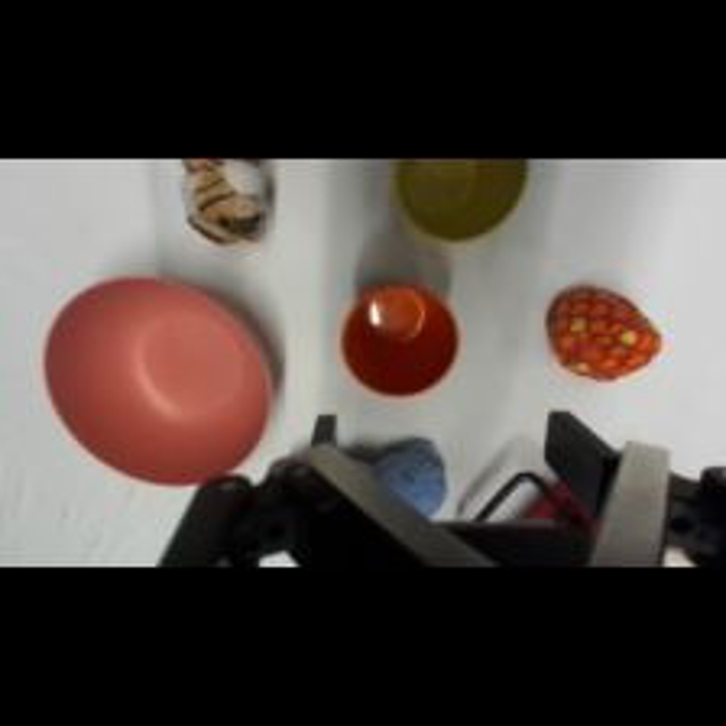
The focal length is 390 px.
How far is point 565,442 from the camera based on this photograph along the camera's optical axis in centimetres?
13.2

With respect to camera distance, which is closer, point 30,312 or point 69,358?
point 69,358

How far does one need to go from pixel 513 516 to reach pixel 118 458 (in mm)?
368

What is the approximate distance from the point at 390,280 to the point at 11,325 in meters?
0.336

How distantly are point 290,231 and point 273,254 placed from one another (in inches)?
0.89

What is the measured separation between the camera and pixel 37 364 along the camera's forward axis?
358 mm

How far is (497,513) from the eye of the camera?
39.3 cm

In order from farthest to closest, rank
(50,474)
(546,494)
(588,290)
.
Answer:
(50,474) → (546,494) → (588,290)

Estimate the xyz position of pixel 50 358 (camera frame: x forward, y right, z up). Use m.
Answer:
(0.290, -0.233, 0.007)

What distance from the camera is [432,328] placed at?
0.310 metres

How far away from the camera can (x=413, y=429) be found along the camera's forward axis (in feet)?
1.200

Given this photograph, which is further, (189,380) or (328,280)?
(189,380)

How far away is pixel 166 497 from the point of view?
403mm

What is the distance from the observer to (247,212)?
0.853 feet

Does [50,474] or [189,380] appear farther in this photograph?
[50,474]

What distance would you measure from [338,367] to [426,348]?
0.083 meters

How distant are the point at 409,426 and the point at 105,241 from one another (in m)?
0.302

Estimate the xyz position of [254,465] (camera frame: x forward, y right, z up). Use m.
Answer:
(0.386, -0.108, -0.096)

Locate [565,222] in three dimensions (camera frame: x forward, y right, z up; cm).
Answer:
(30.0, 15.4, 11.2)

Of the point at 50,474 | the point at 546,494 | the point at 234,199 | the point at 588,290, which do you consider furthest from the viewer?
the point at 50,474

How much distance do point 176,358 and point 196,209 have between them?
142 mm

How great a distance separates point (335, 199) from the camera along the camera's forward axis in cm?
30.2

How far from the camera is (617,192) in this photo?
292 millimetres
